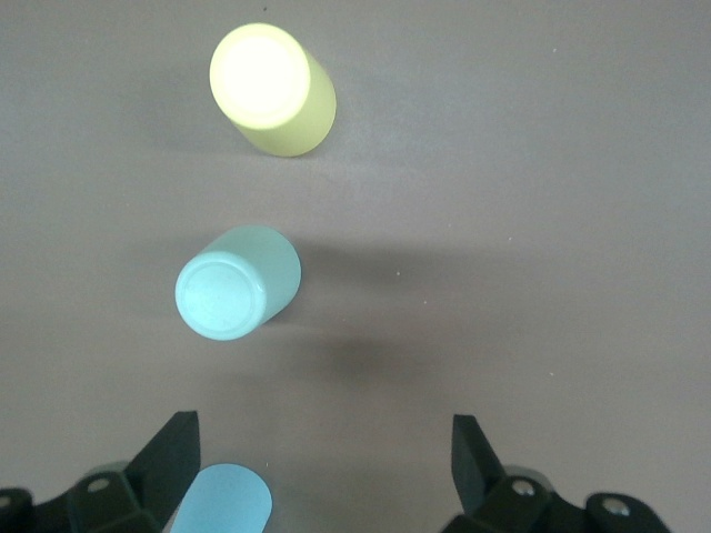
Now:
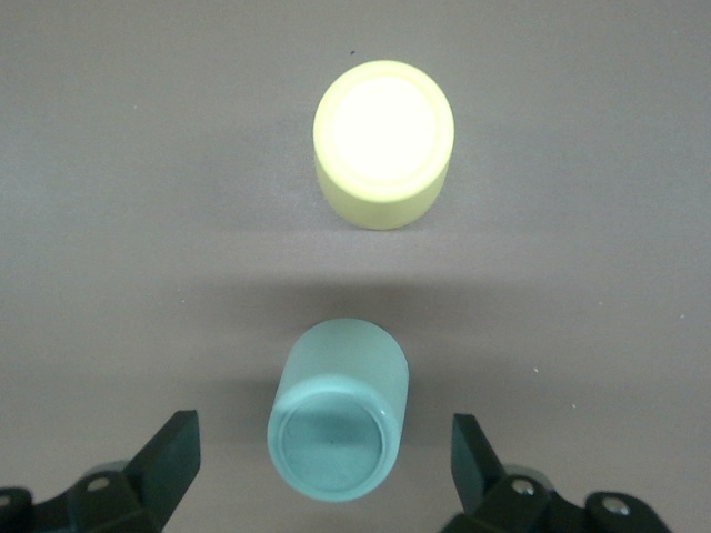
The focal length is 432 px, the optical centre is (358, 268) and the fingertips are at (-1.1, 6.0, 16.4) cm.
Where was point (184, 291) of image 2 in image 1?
[128, 196]
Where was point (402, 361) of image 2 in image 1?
[294, 260]
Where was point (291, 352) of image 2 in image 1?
[209, 245]
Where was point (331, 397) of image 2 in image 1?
[221, 266]
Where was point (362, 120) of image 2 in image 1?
[243, 67]
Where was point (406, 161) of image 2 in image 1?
[273, 100]
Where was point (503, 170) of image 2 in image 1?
[381, 114]
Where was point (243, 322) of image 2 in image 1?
[175, 224]
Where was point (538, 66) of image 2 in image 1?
[410, 31]
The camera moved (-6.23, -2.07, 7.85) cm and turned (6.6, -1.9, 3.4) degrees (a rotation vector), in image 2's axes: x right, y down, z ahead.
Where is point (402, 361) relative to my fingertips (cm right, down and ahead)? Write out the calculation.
Same point in image 1: (294, 260)
Lens distortion: small
Corrected for the turn = (294, 260) rotated by (-6.6, 1.9, -3.4) degrees = (309, 313)
Shift in x = 309 - 402 = -93 px
Pixels from centre = 309 - 358 = -49 px
Depth = (focal length * move right - pixels from centre * move ahead) / shift = (432 * (-6.23) - (-49) * 7.85) / (-93) = (-2691.36 - (-384.65)) / (-93) = -2306.71 / (-93) = 24.8 cm
Right of the camera = (x - centre x) * depth / focal length = (402 - 358) * 24.8 / 432 = 2.5 cm
Down from the camera = (y - centre y) * depth / focal length = (361 - 268) * 24.8 / 432 = 5.3 cm
Offset = (right, down, depth) - fingertips = (2.5, 5.3, 24.8) - (-1.1, 6.0, 16.4) = (3.6, -0.7, 8.4) cm
Is that point where the fingertips would close? no
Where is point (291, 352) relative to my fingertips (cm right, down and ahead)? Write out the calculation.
Same point in image 1: (209, 245)
Lens distortion: small
Corrected for the turn = (209, 245) rotated by (-6.6, 1.9, -3.4) degrees = (225, 303)
Shift in x = 225 - 291 = -66 px
Pixels from centre = 225 - 358 = -133 px
Depth = (focal length * move right - pixels from centre * move ahead) / shift = (432 * (-6.23) - (-133) * 7.85) / (-66) = (-2691.36 - (-1044.05)) / (-66) = -1647.31 / (-66) = 25.0 cm
Right of the camera = (x - centre x) * depth / focal length = (291 - 358) * 25.0 / 432 = -3.9 cm
Down from the camera = (y - centre y) * depth / focal length = (352 - 268) * 25.0 / 432 = 4.9 cm
Offset = (right, down, depth) - fingertips = (-3.9, 4.9, 25.0) - (-1.1, 6.0, 16.4) = (-2.8, -1.1, 8.6) cm
Is that point where the fingertips would close? no
